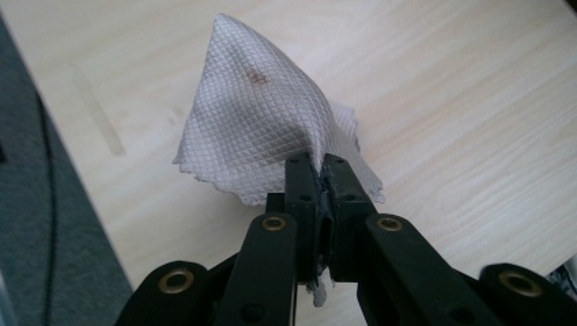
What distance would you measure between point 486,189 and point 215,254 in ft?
0.642

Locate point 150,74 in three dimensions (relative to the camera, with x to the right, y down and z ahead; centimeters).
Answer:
(-10.5, -6.8, 22.6)

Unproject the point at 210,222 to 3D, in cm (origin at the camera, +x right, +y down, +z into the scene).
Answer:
(-5.3, 4.1, 20.3)

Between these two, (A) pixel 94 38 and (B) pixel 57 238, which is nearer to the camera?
(A) pixel 94 38

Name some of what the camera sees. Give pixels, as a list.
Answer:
- cloth (263, 122)

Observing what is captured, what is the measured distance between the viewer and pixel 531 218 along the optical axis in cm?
20.5

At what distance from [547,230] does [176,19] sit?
1.043 feet

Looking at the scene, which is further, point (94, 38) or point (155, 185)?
point (94, 38)

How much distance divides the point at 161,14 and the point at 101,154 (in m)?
0.122

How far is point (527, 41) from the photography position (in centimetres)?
23.4

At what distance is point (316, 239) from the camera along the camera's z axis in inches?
3.23

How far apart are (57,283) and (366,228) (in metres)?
0.994

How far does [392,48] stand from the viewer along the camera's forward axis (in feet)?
0.762

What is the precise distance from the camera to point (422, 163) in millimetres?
213

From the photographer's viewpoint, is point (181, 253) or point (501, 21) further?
point (501, 21)

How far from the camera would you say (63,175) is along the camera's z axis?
2.743ft

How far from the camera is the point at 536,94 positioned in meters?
0.225

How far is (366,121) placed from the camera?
0.720 ft
